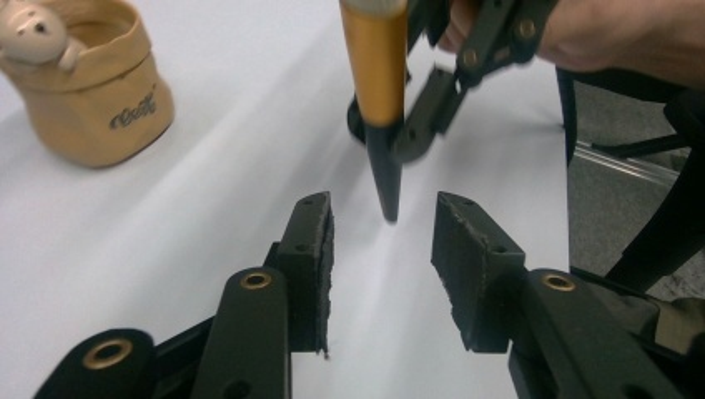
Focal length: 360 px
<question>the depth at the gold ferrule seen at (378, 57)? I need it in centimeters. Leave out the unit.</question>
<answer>11.3</answer>
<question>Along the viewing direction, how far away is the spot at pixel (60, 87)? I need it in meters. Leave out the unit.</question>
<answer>0.194</answer>
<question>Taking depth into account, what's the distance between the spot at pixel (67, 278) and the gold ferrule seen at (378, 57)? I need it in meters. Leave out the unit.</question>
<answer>0.205</answer>
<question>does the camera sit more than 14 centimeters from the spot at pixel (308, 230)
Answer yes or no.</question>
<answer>No</answer>
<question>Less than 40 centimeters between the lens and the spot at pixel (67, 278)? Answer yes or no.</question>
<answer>Yes</answer>
